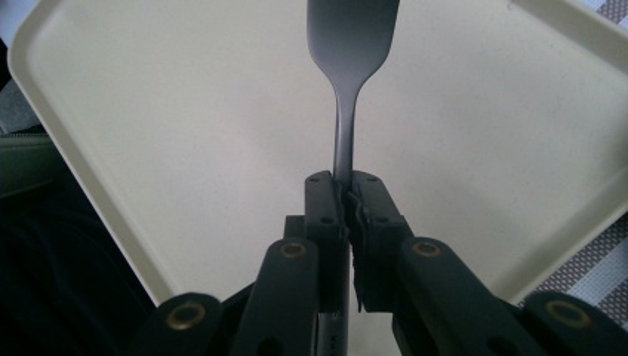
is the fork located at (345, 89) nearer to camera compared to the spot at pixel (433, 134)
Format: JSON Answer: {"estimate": true}
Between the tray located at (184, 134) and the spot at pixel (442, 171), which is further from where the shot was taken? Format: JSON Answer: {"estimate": "tray located at (184, 134)"}
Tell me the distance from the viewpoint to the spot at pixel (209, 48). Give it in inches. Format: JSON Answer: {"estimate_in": 8.8}
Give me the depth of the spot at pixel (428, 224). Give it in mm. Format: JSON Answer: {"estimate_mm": 168}
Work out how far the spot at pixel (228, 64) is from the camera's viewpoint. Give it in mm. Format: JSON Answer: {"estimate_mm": 217}
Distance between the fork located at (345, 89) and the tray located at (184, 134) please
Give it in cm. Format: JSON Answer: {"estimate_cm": 16.6}
